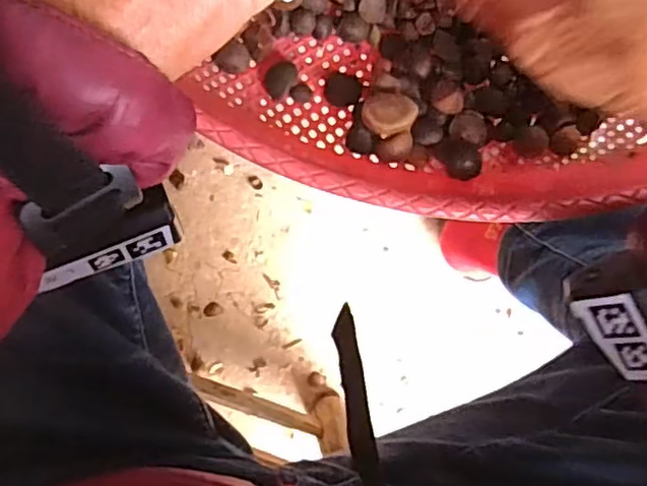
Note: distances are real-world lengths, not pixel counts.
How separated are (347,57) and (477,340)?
1.559ft

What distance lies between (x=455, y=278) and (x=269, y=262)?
200 mm

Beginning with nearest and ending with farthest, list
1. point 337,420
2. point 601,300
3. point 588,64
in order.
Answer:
point 588,64
point 601,300
point 337,420

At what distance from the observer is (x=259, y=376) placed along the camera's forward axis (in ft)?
2.333

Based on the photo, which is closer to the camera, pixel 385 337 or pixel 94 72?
pixel 94 72

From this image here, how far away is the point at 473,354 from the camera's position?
28.66 inches

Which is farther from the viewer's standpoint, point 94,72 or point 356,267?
point 356,267

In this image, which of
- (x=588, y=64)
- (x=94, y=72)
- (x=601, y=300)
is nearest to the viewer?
(x=94, y=72)

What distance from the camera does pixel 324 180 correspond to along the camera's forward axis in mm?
264

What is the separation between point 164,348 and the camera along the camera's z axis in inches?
14.12

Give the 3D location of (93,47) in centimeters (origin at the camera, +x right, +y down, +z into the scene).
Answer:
(-6.1, -5.2, 16.3)

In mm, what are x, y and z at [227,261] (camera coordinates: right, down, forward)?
(-103, 18, 684)

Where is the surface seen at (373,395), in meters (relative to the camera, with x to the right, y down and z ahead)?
(0.052, 0.162, 0.735)

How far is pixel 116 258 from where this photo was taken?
252mm

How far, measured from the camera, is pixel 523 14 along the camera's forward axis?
22.5cm

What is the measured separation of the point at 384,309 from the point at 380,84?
0.450 meters

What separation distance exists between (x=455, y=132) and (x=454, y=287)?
42.8 centimetres

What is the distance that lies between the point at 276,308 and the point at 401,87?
0.430m

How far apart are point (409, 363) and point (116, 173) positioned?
1.938 feet

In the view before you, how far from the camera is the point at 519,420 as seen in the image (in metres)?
0.381

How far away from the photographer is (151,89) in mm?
178

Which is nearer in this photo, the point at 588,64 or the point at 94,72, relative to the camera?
the point at 94,72

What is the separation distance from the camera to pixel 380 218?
0.702 meters
